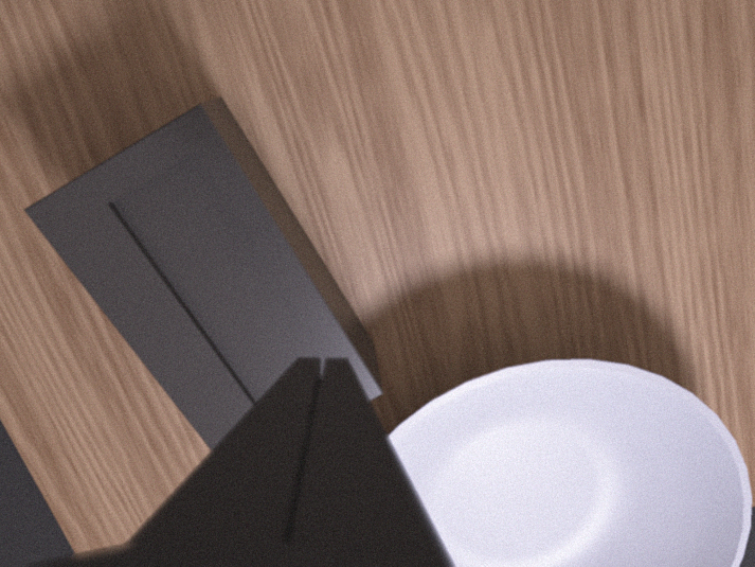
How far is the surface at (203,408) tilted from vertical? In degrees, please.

90

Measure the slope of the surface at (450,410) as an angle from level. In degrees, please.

40

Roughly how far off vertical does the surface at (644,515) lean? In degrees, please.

52

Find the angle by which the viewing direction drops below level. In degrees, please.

70

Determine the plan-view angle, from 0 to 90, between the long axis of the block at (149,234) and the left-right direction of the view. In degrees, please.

61

